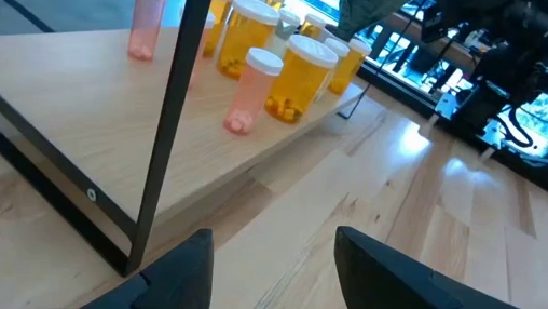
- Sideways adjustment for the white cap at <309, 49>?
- Right 4.5 centimetres
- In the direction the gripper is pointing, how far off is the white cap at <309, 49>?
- 21.3 centimetres
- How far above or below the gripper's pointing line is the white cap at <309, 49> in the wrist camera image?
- Up 6.1 centimetres
